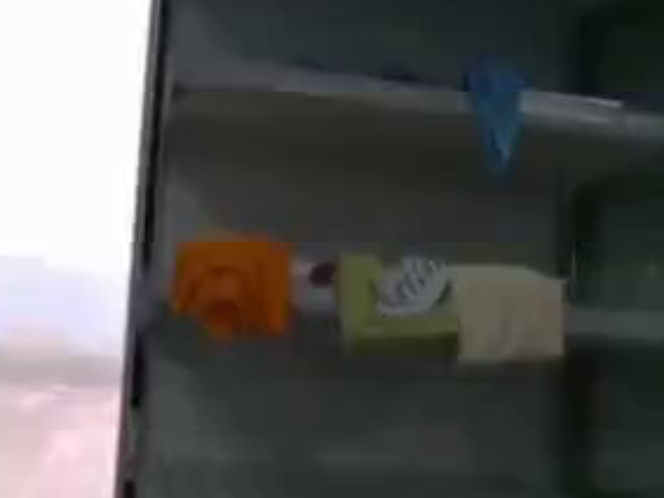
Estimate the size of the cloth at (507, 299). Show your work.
Actual span ≈ 15.4 cm
Edges: (507, 266), (507, 360)
Span in pixels = 360 − 266 = 94 px
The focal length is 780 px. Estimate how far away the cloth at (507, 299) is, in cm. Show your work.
Depth = focal length × actual span / span in pixels = 780 × 15.4 / 94 = 127.8 cm
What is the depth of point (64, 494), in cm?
171.7
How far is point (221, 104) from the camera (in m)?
1.352
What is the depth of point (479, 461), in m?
1.642
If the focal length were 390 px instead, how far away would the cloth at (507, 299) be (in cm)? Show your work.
Depth = focal length × actual span / span in pixels = 390 × 15.4 / 94 = 63.9 cm
